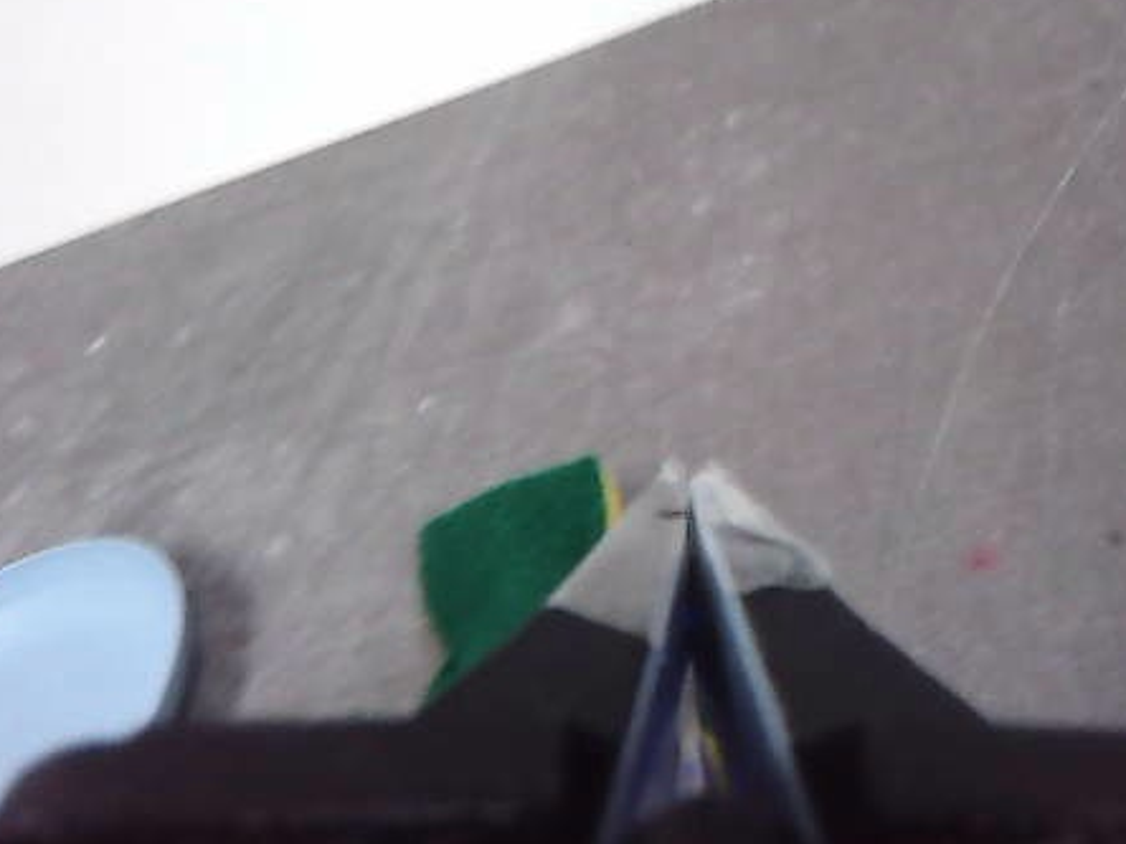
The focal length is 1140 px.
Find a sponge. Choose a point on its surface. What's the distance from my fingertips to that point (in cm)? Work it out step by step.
Where the fingertips would meet: at (691, 503), depth ≈ 13.4 cm
Sponge: at (500, 551), depth ≈ 36.0 cm
Forward = object depth - fingertip depth = 36.0 - 13.4 = 22.6 cm
Right of the fingertips ≈ -6.0 cm
Down from the fingertips ≈ 5.9 cm
Distance = sqrt(forward^2 + right^2 + down^2) = sqrt(22.6^2 + (-6.0)^2 + 5.9^2) = 24.1 cm
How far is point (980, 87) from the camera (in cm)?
53.9
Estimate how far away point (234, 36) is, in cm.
80.5
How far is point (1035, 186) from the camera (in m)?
0.459
